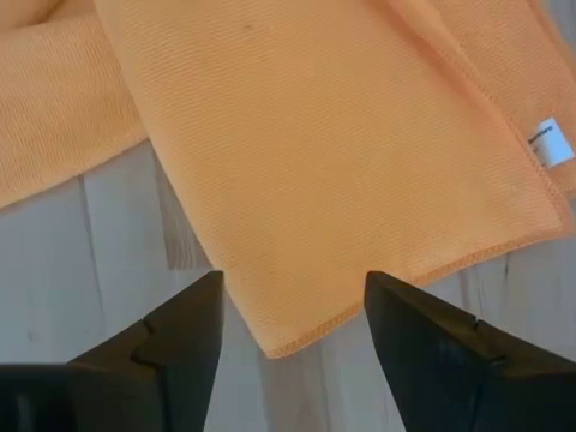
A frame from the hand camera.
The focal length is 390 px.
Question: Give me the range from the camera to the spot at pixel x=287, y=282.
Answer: 20.0 cm.

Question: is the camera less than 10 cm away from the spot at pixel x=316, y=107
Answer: No.

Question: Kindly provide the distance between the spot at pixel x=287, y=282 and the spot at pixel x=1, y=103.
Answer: 18.2 cm.

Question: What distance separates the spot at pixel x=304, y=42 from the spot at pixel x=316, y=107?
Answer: 3.3 cm.

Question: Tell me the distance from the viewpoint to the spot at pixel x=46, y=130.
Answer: 20.2 cm.

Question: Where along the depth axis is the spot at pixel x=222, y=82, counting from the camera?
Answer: 19.5 cm.

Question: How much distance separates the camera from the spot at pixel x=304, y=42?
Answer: 19.8 cm.

